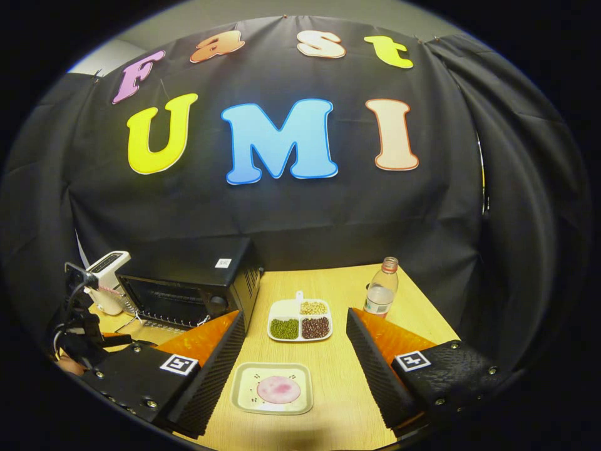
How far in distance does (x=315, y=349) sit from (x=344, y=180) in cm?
53.8

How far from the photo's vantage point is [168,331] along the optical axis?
1.268ft

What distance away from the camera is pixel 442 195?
2.006 ft

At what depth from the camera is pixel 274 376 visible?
284 millimetres

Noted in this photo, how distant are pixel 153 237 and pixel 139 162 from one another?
32.2 centimetres

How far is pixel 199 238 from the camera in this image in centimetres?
64.4

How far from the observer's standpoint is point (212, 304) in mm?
339

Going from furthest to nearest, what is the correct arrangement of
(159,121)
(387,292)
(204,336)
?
(159,121), (387,292), (204,336)

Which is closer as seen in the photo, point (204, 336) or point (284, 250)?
point (204, 336)

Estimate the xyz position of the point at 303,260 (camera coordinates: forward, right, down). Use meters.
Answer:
(0.695, 0.013, 0.141)

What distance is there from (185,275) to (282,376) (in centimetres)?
31.1

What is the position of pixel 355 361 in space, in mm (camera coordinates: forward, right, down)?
(317, 119, 318)

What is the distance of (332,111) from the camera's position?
20.76 inches

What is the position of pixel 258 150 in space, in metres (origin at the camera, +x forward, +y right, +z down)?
(0.559, -0.125, -0.260)

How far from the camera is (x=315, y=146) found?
56.4 centimetres

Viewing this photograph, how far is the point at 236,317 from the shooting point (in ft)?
0.426

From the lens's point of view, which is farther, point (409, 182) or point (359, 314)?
point (409, 182)

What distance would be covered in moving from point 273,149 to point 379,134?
0.345 metres

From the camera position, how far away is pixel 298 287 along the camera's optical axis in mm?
616

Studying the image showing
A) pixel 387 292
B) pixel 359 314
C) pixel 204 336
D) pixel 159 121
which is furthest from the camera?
pixel 159 121

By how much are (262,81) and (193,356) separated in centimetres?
73.2

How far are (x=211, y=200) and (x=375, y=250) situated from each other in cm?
60.0
